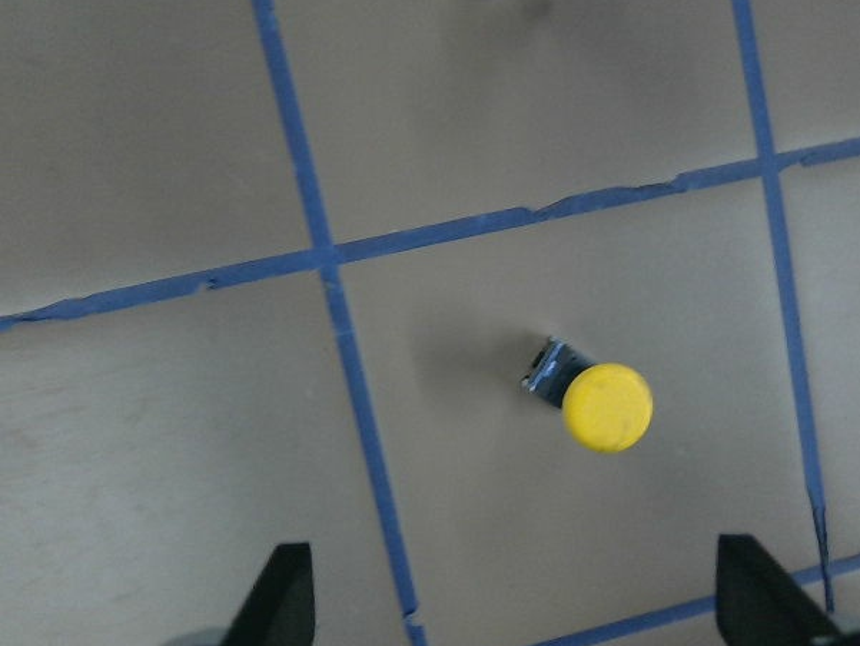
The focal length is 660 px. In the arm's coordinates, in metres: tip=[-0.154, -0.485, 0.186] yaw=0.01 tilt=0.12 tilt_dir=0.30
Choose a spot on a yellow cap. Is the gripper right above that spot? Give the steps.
Yellow cap: at (608, 398)
Where the gripper would land: (443, 405)
Offset right in the image ≈ 0.063 m
Offset up in the image ≈ 0.015 m
Image right, in the arm's axes = (cos(yaw), sin(yaw)) = (cos(0.01), sin(0.01)) = (1.000, 0.010)
Image up, in the arm's axes = (-sin(yaw), cos(yaw)) = (-0.010, 1.000)
Move = offset right × image right + offset up × image up = 0.063 × (1.000, 0.010) + 0.015 × (-0.010, 1.000) = (0.063, 0.016) m
Goal = tip + move = (-0.154, -0.485) + (0.063, 0.016) = (-0.091, -0.469) m
Distance to move = √(0.063² + 0.016²) = 0.065 m
Lined up (within 0.02 m)? 0.065 ≥ 0.02, so no
